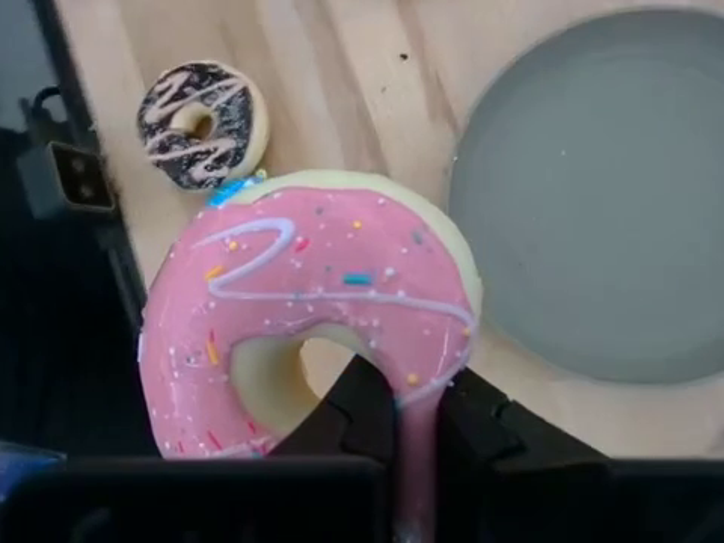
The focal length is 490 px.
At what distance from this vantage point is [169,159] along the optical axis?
0.298 meters

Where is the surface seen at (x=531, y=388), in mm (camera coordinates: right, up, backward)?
(101, -70, -291)

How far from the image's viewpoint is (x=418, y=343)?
84mm

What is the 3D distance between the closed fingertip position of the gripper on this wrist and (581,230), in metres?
0.212

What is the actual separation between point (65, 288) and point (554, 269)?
1.094 ft

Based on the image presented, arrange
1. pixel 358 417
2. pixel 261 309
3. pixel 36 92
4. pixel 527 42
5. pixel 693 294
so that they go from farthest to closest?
pixel 36 92
pixel 527 42
pixel 693 294
pixel 261 309
pixel 358 417

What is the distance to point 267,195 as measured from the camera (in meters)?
0.097

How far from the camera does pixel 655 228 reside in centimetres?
27.3

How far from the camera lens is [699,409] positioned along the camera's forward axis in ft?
0.903

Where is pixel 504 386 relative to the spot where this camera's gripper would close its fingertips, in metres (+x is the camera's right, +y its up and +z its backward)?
(0.077, -0.051, -0.185)

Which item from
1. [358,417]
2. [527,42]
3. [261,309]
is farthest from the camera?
[527,42]

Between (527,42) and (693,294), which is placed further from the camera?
(527,42)

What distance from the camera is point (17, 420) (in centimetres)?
36.5

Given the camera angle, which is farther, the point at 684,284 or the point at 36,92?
the point at 36,92

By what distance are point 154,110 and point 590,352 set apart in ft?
0.962

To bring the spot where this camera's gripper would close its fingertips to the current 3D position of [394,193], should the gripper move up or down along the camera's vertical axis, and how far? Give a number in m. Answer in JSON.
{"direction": "up", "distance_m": 0.034}

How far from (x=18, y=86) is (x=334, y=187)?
380 millimetres

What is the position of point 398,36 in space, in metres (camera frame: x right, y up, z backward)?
(0.023, 0.146, -0.303)

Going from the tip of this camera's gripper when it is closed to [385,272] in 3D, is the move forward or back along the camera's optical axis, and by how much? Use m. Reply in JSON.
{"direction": "back", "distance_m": 0.022}

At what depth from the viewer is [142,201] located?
0.337 m

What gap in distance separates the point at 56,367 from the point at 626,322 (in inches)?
15.12

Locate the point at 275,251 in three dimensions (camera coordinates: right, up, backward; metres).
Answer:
(-0.016, 0.004, -0.091)

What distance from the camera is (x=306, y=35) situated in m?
0.314

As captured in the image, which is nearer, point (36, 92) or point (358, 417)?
point (358, 417)

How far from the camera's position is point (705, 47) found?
259 millimetres

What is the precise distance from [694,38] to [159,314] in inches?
11.79

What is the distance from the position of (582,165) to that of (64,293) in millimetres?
359
